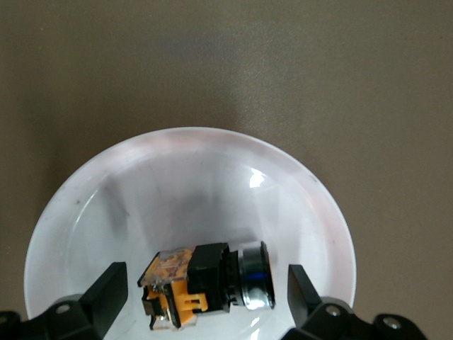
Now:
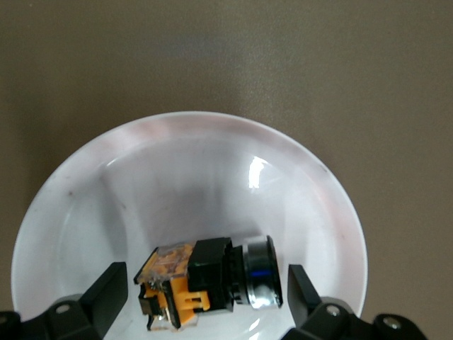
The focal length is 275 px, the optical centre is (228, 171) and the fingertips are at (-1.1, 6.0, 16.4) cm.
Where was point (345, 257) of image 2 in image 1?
[336, 261]
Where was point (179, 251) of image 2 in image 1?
[179, 255]
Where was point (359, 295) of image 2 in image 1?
[349, 295]
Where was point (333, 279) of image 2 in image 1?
[324, 281]
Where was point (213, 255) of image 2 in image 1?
[211, 260]
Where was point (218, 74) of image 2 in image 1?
[215, 90]
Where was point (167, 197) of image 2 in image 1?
[168, 205]
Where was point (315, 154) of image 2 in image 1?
[306, 165]
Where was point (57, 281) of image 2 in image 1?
[66, 283]
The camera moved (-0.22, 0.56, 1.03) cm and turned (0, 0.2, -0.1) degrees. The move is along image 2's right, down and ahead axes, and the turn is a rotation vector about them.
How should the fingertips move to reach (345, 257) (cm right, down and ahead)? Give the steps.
Same point in image 1: (336, 261)
Lens distortion: small, but there's too little parallax to triangulate reliably
Estimated depth ≈ 15.7 cm
Right of the camera ≈ 6.8 cm
Down from the camera ≈ 5.0 cm
Offset = (right, down, depth) - fingertips = (6.8, 5.0, 15.7) - (-1.1, 6.0, 16.4) = (7.9, -1.0, -0.7) cm
Is that point where the fingertips would close? no
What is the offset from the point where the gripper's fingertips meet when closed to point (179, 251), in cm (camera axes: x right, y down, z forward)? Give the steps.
Same point in image 1: (179, 255)
Lens distortion: small
Corrected for the turn = (179, 255) rotated by (0, -0.2, 0.1) degrees = (178, 255)
Shift in y = 255 - 251 = 4 px, too small to triangulate
Estimated depth ≈ 14.4 cm
Right of the camera = (x - centre x) * depth / focal length = (179 - 228) * 14.4 / 275 = -2.6 cm
Down from the camera = (y - centre y) * depth / focal length = (251 - 171) * 14.4 / 275 = 4.2 cm
Offset = (right, down, depth) - fingertips = (-2.6, 4.2, 14.4) - (-1.1, 6.0, 16.4) = (-1.5, -1.8, -2.0) cm
Is that point where the fingertips would close? no
